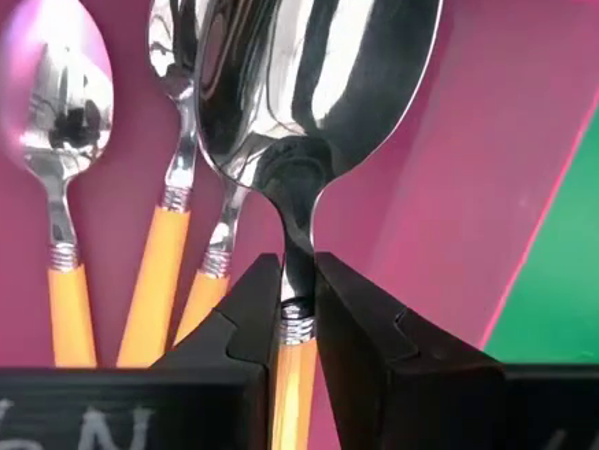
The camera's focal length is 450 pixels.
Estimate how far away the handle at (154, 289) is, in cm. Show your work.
Actual size: about 1.6 cm
Opposite edges: (136, 285), (174, 294)
Size in pixels = sqrt((174 - 136)^2 + (294 - 285)^2) = 39 px
Distance from the camera = focal length * actual size / size in pixels = 450 * 1.6 / 39 = 18.5 cm
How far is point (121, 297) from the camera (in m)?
0.191
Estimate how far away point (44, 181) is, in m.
0.160
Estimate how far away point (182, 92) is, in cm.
15.4
